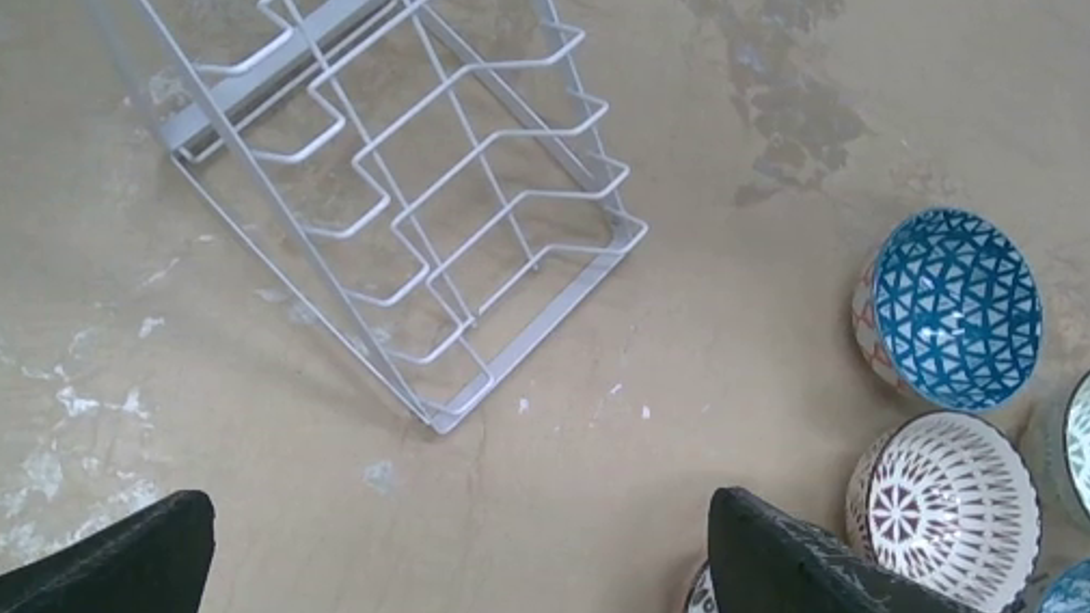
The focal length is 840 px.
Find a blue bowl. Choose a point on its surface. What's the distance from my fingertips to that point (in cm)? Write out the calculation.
Where the fingertips would meet: at (458, 507), depth ~ 14.8 cm
Blue bowl: at (948, 314), depth ~ 51.8 cm
Ahead = object depth - fingertip depth = 51.8 - 14.8 = 37.0 cm
Right of the fingertips ~ 28.4 cm
Down from the fingertips ~ -5.7 cm
Total distance = sqrt(ahead**2 + right**2 + down**2) = sqrt(37.0**2 + 28.4**2 + (-5.7)**2) = 47.0 cm
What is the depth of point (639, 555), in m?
0.458
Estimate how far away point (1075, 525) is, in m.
0.480
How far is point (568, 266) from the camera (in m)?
0.471
